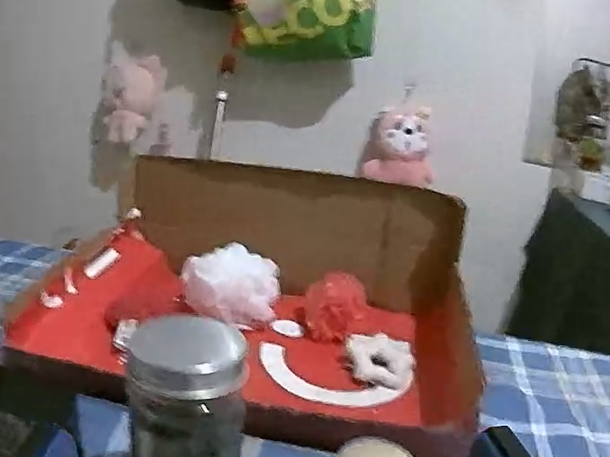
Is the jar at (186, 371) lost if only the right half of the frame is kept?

Yes.

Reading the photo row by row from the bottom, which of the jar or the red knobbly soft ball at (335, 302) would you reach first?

The jar.

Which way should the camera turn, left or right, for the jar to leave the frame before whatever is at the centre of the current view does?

Right.

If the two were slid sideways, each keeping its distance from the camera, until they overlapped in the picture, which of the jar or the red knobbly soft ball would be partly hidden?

The red knobbly soft ball.

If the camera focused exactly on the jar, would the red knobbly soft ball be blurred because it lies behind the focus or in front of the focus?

Behind the focus.

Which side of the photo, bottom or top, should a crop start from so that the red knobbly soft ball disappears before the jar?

Top.

